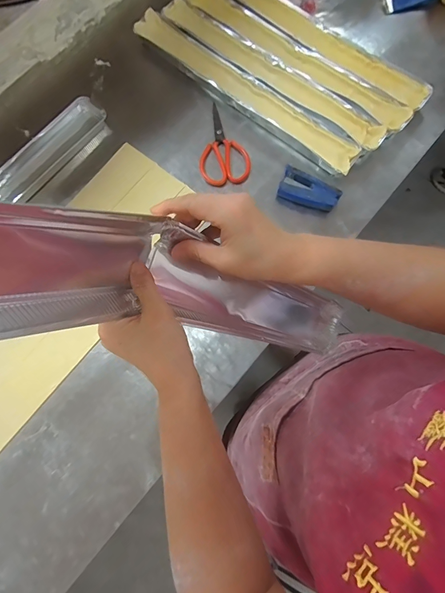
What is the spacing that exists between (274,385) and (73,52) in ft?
2.817

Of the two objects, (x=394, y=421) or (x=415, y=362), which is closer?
(x=394, y=421)

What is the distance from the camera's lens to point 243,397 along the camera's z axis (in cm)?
129.4

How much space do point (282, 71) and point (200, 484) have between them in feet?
2.538

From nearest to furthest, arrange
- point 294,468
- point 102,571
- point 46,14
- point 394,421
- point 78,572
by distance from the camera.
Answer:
point 394,421 → point 294,468 → point 78,572 → point 46,14 → point 102,571

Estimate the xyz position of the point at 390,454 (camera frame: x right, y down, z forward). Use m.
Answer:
(0.139, 0.131, 0.274)

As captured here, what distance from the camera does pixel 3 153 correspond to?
70.9cm

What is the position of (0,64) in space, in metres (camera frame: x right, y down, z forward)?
(-0.475, -0.496, 0.699)

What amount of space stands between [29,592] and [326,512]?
0.541 meters

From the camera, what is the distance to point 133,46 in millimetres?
747

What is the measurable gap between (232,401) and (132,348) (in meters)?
1.103

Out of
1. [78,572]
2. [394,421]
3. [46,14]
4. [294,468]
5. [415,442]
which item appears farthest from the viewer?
[46,14]

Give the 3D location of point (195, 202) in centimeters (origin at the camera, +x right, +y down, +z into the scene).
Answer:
(-2.3, -8.0, 28.0)

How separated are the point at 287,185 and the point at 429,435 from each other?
19.84 inches

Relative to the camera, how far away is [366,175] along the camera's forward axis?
67.3 cm

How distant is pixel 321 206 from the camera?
624 millimetres

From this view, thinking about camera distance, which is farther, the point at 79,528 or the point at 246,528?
the point at 79,528

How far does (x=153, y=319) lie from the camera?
11.07 inches

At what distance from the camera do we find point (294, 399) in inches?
16.90

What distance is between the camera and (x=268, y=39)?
2.409ft

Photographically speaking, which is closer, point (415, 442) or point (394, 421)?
point (415, 442)

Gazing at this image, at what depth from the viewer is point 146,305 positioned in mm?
286

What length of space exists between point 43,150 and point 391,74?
74.4 centimetres
